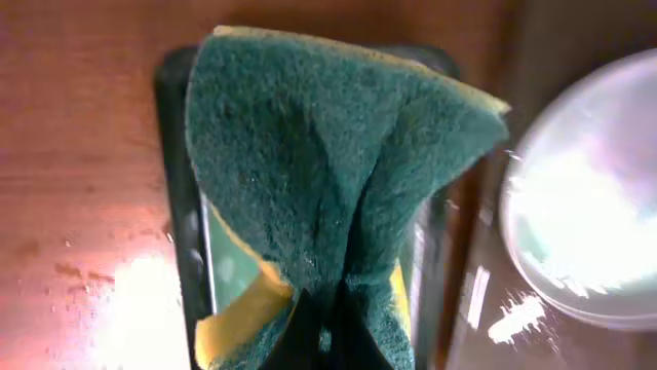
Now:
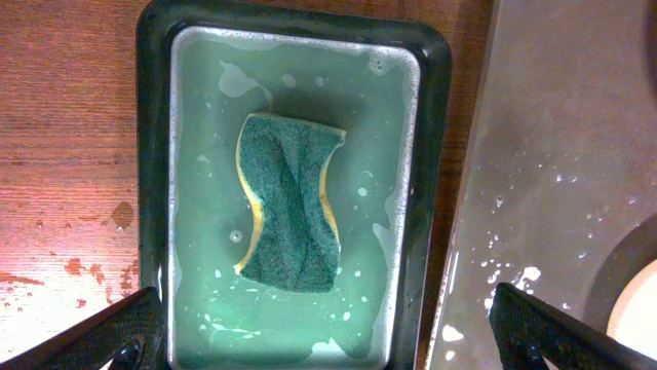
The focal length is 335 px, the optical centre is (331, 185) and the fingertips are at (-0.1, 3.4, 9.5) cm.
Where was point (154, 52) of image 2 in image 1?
[173, 99]
